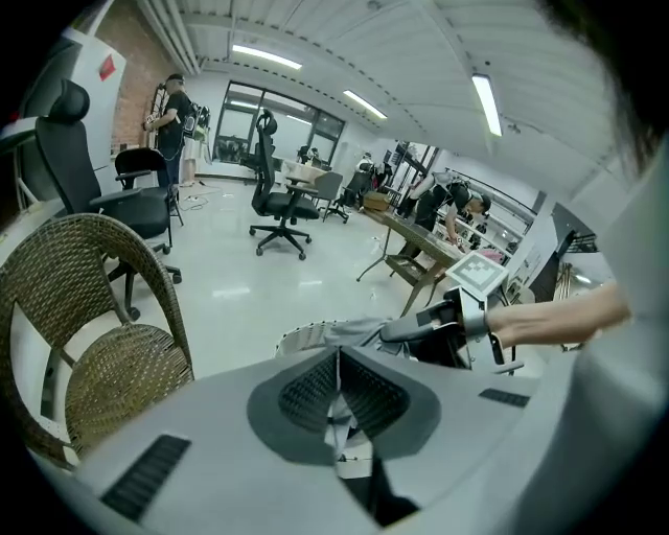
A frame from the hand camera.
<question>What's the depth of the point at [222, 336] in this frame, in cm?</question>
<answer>approximately 66.4cm</answer>
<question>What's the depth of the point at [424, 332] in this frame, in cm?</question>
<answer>approximately 17.4cm</answer>
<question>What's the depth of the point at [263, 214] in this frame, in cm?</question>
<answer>approximately 122.5cm</answer>
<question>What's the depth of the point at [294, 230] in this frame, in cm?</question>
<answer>approximately 158.1cm</answer>
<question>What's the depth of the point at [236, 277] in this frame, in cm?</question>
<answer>approximately 100.9cm</answer>
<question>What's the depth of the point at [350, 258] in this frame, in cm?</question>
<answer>approximately 178.9cm</answer>
